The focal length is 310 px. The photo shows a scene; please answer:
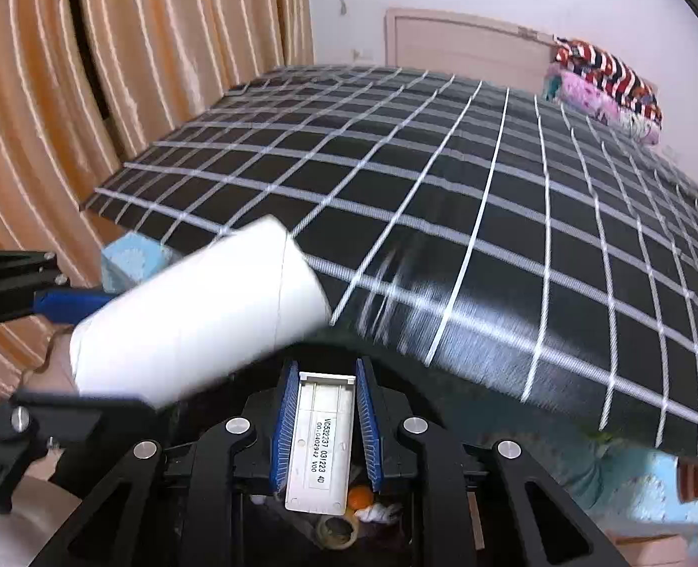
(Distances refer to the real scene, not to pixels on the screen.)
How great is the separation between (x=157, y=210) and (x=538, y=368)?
283 mm

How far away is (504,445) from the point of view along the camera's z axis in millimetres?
65

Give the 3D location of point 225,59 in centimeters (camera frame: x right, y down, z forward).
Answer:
(-63.2, -120.1, 121.3)

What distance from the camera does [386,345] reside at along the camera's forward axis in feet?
0.440

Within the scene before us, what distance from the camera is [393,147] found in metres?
0.242

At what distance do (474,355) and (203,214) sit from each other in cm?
19.6

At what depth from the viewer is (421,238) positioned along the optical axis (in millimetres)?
168

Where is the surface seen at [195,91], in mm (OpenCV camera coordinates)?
(-731, -953, 1146)

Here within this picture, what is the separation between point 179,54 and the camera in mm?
970

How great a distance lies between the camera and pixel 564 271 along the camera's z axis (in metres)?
0.147

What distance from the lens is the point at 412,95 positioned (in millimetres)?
347

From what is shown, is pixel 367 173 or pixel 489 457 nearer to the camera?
pixel 489 457

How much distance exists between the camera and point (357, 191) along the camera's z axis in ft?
0.661

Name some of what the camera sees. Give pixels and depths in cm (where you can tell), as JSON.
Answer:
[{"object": "checked bed", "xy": [508, 219], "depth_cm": 17.6}, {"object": "curtains", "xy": [83, 79]}]

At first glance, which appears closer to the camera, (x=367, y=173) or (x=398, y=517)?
(x=367, y=173)

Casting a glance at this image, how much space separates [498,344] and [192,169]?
0.287 meters

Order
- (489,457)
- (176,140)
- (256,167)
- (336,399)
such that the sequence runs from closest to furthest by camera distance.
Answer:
(489,457) → (336,399) → (256,167) → (176,140)

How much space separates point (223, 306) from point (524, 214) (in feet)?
0.618
